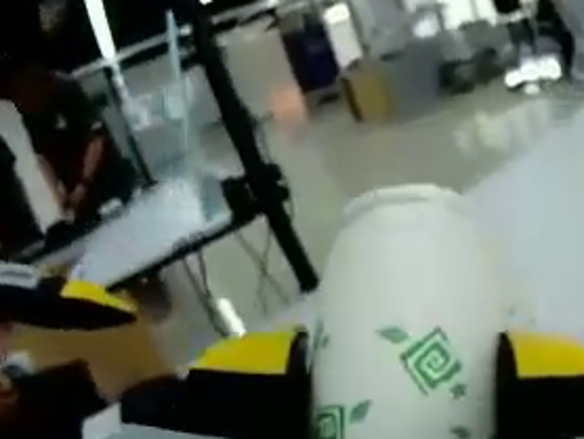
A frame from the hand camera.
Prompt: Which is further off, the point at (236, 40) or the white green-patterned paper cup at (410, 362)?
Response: The point at (236, 40)

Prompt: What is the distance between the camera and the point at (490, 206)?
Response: 60.3 cm

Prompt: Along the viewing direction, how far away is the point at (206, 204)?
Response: 54.4 cm

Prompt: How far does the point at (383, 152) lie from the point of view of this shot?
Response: 397.2 cm

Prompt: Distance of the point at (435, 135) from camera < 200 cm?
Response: No

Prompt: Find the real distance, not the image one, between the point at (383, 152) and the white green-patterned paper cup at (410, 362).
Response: 401.4 cm

